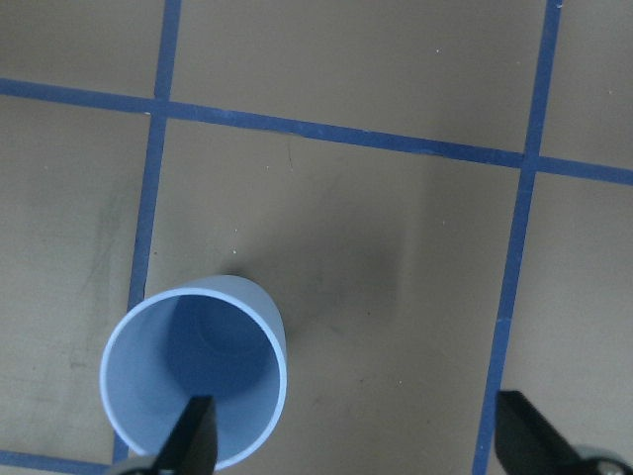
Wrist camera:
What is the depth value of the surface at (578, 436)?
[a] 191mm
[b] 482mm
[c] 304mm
c
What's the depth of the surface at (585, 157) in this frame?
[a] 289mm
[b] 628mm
a
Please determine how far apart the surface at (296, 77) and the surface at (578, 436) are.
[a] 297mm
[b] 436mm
a
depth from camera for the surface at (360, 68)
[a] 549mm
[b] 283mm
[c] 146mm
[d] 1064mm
b
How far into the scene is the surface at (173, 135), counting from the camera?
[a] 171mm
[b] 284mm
b
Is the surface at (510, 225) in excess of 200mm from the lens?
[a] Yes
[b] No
a
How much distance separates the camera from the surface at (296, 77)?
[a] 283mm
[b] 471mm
a
